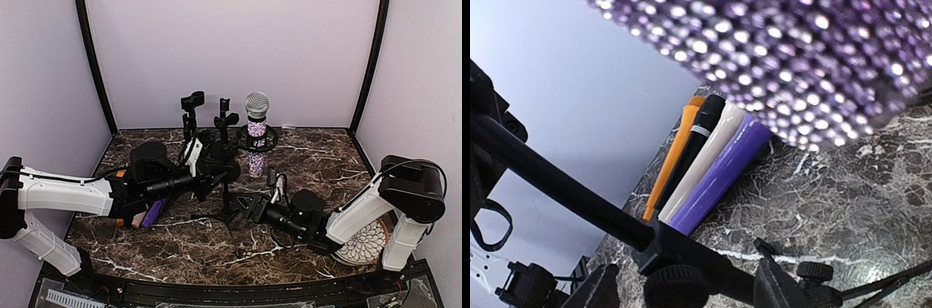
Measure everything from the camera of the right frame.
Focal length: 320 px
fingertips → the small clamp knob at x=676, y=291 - 0.6 cm
